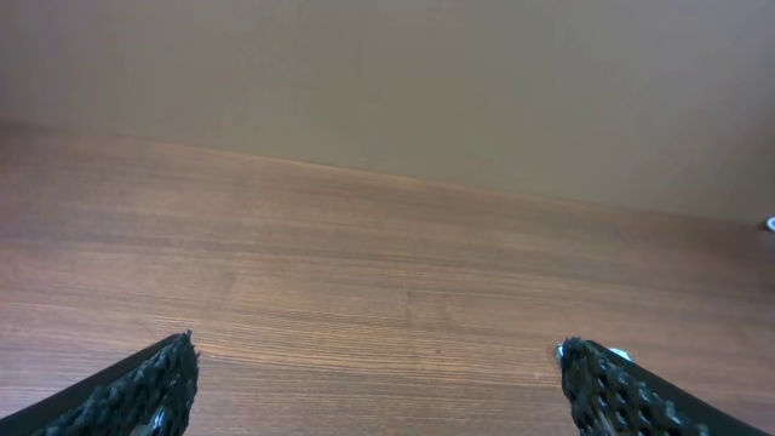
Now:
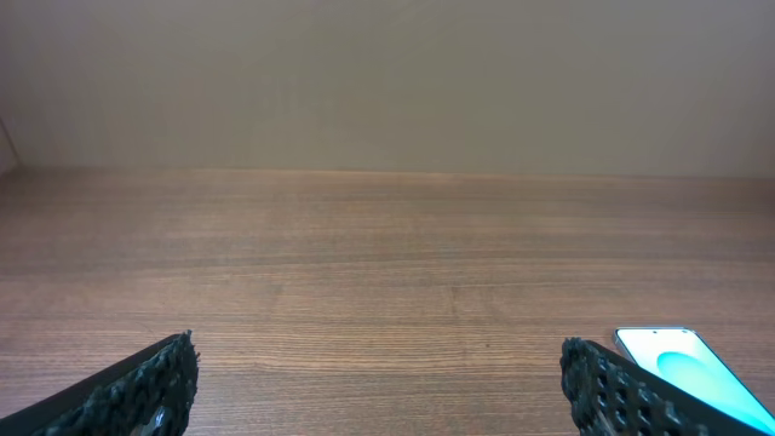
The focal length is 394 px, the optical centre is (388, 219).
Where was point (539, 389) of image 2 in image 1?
[482, 397]
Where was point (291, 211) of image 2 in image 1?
[253, 198]
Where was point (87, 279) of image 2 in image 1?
[20, 246]
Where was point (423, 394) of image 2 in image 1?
[369, 394]
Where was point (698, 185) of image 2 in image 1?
[642, 217]
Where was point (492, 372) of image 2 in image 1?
[438, 377]
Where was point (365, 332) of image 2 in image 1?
[317, 328]
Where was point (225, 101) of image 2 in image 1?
[195, 76]
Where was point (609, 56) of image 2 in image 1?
[578, 86]
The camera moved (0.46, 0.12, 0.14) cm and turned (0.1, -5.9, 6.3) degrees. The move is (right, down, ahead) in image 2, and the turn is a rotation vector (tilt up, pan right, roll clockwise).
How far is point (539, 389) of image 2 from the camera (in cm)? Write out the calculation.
Match in image 1: (482, 397)
Lens distortion: small
Without the rotation = (482, 397) rotated by (-0.1, 5.9, -6.3) degrees = (546, 390)
Shift in x = 546 - 539 = 7 px, too small to triangulate
Depth by eye: about 28.9 cm
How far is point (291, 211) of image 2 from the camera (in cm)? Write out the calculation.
Match in image 1: (253, 198)
Lens distortion: small
Without the rotation = (253, 198) rotated by (-0.1, 5.9, -6.3) degrees = (295, 212)
Shift in x = 295 - 291 = 4 px, too small to triangulate
Depth by eye: about 51.0 cm
